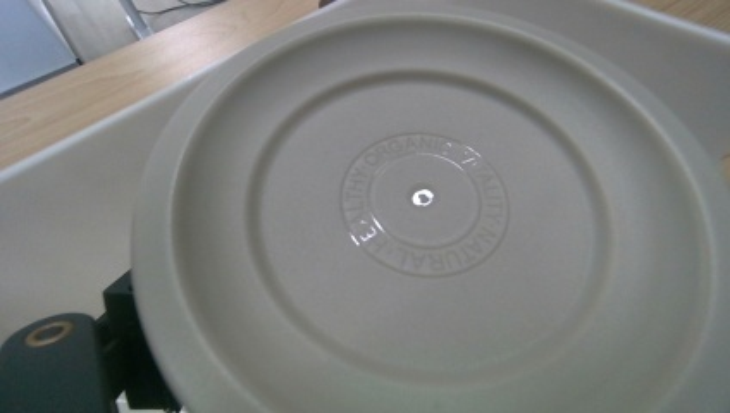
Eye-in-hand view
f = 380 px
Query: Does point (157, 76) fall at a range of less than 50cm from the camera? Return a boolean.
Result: true
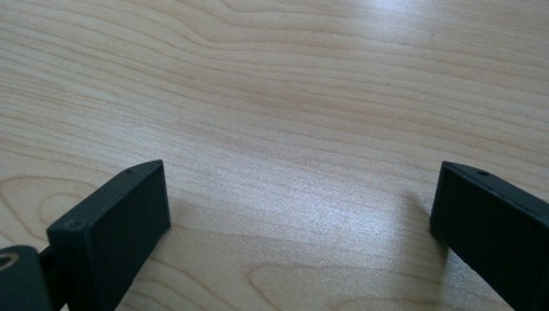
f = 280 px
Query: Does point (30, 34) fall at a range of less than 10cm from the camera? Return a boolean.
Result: false
